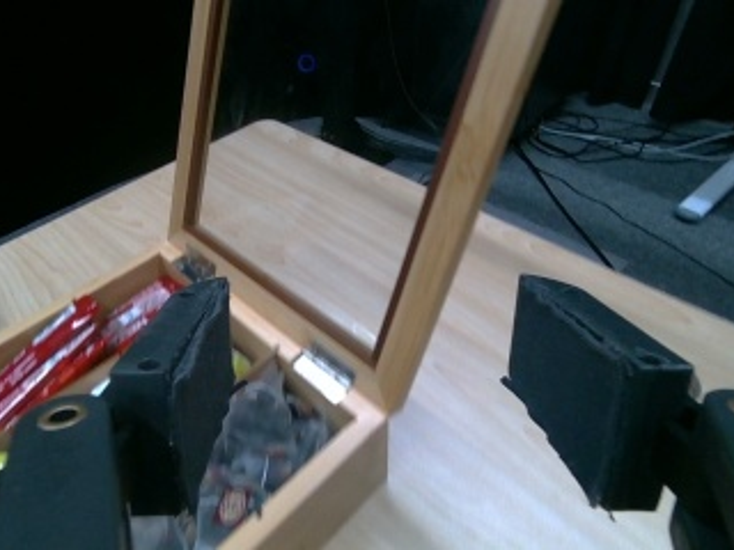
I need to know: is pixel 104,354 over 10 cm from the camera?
Yes.
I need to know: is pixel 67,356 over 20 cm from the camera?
Yes.
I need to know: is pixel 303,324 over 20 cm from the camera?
Yes.
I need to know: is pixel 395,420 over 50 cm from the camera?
No.
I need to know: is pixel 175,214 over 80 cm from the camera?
No.
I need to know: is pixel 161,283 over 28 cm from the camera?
Yes.
